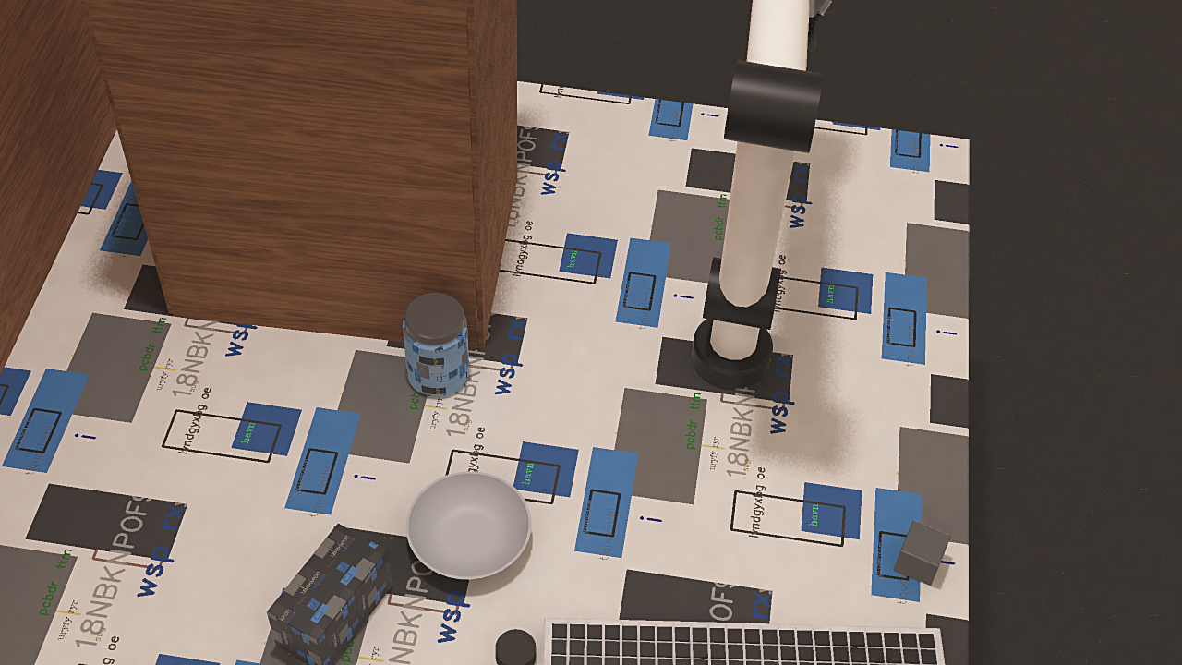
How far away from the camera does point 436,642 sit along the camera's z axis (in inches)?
67.41

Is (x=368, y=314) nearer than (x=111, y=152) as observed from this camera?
Yes

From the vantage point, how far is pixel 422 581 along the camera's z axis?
175.7 cm

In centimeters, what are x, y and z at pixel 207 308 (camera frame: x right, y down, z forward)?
(-47.4, -3.0, 195.3)

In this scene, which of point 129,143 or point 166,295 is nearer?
point 129,143

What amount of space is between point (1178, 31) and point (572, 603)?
2364mm

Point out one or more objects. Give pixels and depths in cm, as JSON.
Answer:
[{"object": "cap", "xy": [515, 648], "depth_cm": 168.7}, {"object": "box", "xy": [331, 598], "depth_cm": 165.3}]

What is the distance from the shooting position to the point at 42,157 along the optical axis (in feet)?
6.373

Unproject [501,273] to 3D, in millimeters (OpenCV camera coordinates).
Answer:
(-115, -76, 2036)

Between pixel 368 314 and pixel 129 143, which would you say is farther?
pixel 368 314

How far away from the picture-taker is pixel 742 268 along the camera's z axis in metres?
1.737

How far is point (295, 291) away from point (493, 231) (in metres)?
0.250

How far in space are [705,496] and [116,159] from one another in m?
0.933

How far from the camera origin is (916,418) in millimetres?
1918

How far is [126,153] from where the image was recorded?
175.3cm

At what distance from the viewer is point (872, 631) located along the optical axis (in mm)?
1723

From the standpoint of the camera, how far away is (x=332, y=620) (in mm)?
1637

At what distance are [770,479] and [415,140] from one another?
57.6 centimetres
